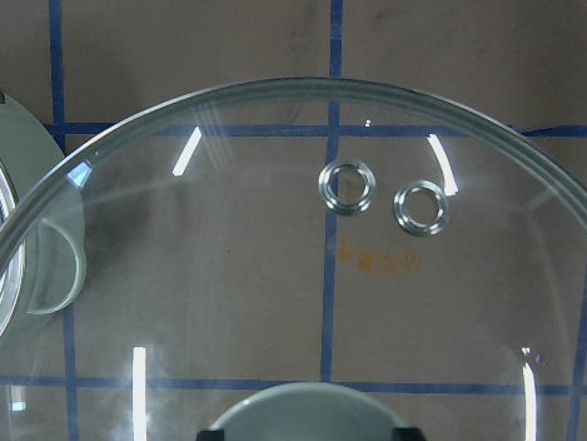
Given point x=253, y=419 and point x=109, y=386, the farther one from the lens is point x=109, y=386.
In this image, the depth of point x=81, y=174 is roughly 192 millimeters.
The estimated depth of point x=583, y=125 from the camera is 516 millimeters.
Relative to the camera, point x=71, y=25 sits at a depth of 499 millimeters.
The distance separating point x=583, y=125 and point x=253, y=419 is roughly 465 millimeters.
